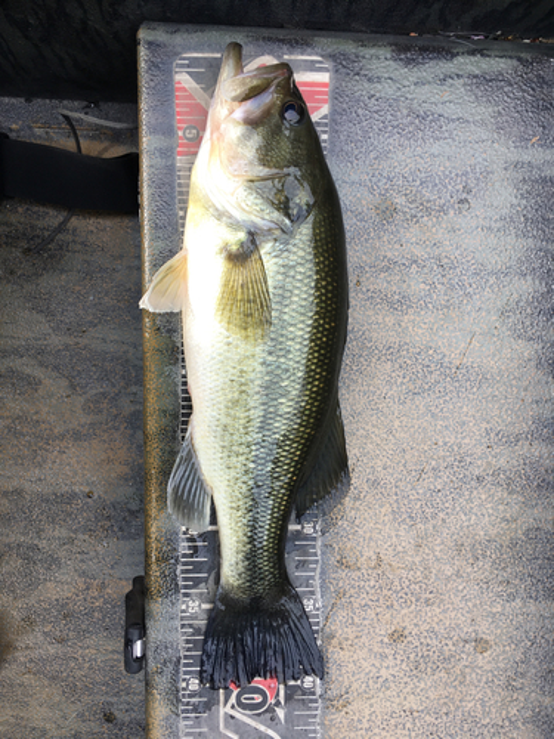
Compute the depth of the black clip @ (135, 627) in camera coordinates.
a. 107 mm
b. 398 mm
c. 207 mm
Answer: b
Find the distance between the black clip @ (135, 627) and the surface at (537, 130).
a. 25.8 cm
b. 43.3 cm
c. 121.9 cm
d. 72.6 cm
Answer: b
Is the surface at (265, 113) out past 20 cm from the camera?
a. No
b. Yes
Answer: b
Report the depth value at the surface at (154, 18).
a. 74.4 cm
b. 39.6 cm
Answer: b
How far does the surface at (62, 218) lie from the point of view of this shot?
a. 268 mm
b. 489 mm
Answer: b
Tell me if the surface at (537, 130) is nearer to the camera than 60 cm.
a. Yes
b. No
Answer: a
